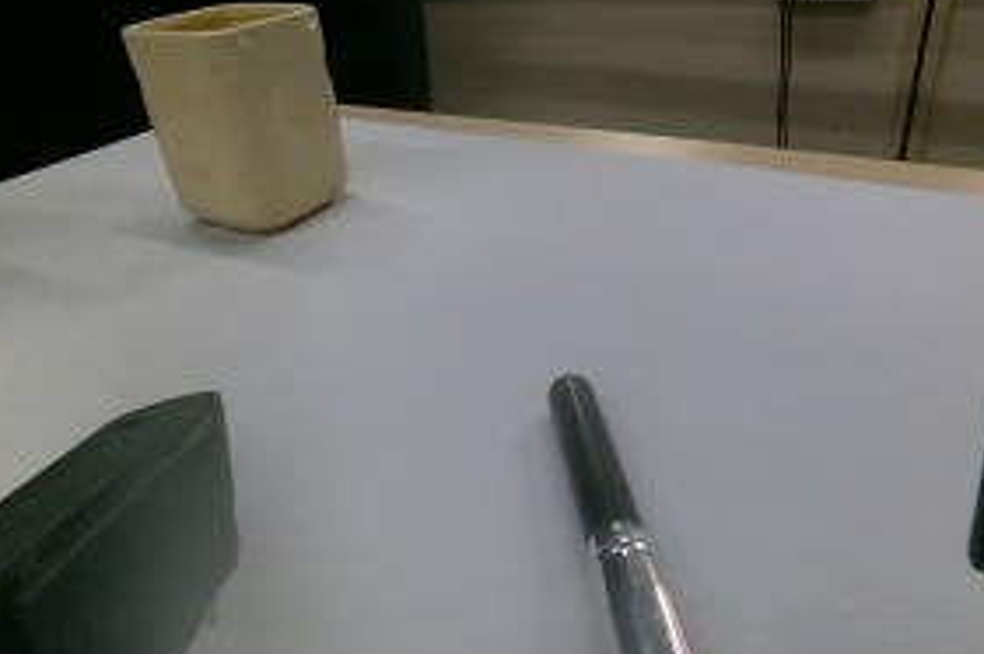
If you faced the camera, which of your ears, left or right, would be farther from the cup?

left

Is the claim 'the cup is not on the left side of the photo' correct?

no

